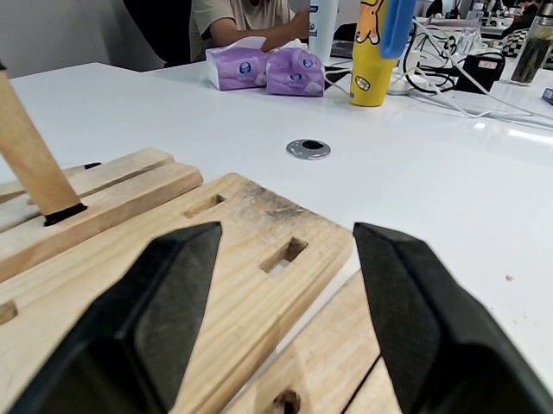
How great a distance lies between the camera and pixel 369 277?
0.088 m

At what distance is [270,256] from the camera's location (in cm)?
17.0

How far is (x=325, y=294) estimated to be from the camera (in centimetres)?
17.2

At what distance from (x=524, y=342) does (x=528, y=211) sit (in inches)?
6.27

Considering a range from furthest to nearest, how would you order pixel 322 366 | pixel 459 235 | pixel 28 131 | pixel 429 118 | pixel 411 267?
pixel 429 118, pixel 459 235, pixel 28 131, pixel 322 366, pixel 411 267

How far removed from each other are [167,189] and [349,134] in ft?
0.905

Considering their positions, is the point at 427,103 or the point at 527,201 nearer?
the point at 527,201

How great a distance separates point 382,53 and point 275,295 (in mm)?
458

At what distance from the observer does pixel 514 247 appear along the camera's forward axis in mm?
211

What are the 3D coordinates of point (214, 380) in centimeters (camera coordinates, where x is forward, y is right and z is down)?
(11.3, -2.8, 6.9)

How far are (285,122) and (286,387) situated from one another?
1.269 ft

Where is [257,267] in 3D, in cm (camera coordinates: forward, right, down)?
(16.2, -1.4, 3.0)

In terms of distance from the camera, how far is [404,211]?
0.811 feet

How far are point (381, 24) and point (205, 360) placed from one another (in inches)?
20.37

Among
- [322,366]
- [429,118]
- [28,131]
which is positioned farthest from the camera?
[429,118]

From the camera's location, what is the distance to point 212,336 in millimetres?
128

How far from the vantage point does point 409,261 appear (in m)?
0.067

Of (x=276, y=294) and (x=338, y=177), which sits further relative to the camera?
(x=338, y=177)

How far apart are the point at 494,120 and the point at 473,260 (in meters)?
0.395

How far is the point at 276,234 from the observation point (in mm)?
185

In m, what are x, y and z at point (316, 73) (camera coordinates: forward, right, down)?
(0.528, 0.074, -0.294)

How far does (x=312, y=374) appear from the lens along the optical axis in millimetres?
118

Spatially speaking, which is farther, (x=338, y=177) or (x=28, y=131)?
(x=338, y=177)
